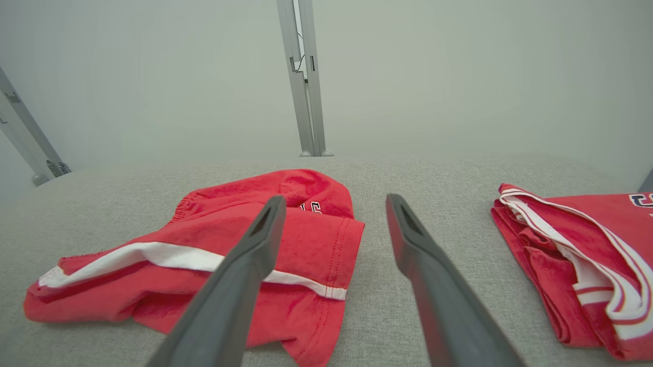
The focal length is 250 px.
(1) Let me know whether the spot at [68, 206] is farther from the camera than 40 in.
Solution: no
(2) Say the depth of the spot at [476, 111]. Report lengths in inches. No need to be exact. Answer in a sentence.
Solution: From the viewpoint of this photo, the spot at [476, 111] is 25 in away.
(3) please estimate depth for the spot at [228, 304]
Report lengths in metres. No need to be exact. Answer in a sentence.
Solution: Measured from the camera, the spot at [228, 304] is 0.06 m away.
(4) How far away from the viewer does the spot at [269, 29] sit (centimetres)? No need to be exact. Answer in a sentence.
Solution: Seen from the camera, the spot at [269, 29] lies at a depth of 61 cm.
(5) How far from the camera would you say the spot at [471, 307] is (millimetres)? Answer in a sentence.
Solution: The spot at [471, 307] sits 61 mm from the camera.
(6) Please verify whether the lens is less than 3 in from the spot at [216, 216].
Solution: no
